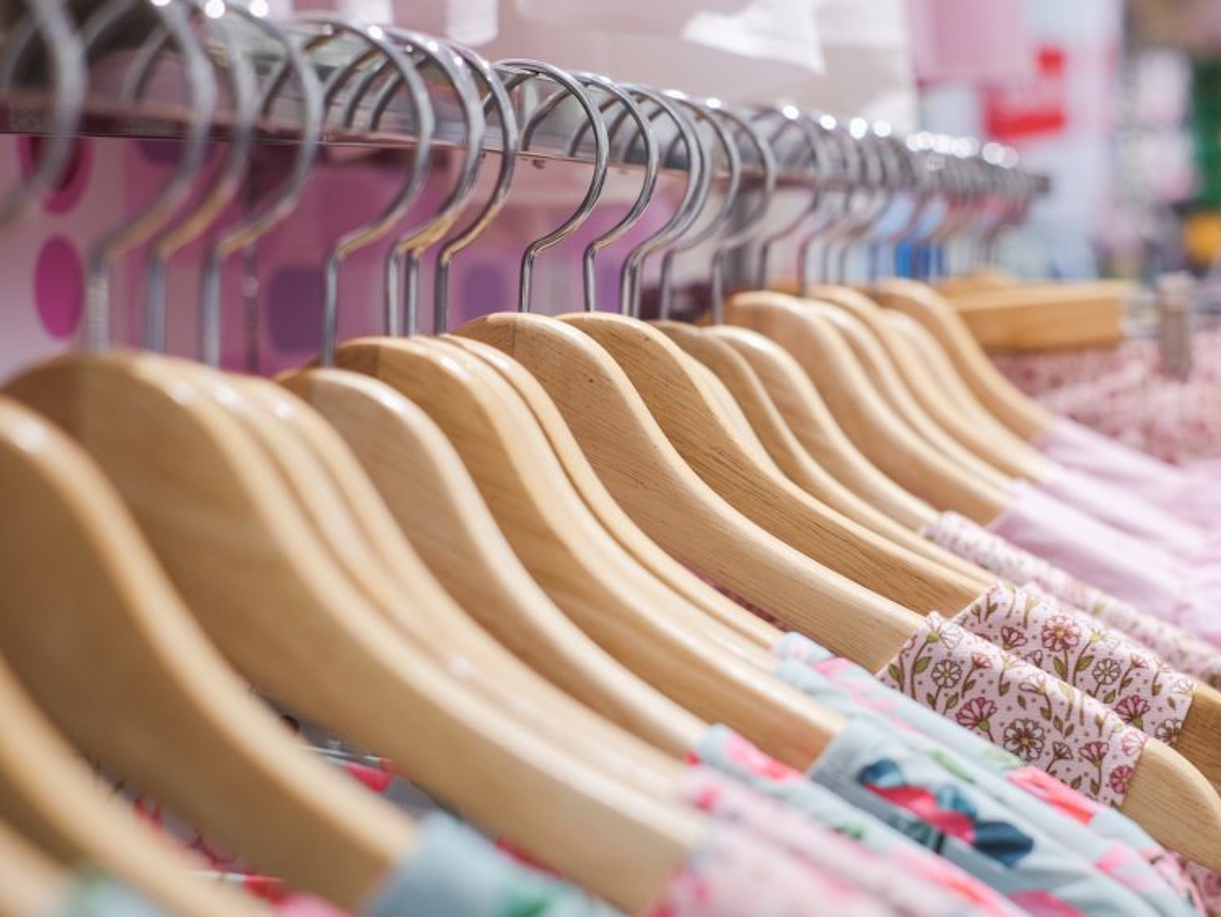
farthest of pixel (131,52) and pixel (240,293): pixel (240,293)
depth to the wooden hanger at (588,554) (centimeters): 57.3
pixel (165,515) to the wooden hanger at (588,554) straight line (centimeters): 10.0
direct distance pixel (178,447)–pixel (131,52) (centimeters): 8.1
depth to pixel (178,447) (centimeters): 50.6
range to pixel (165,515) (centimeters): 50.9
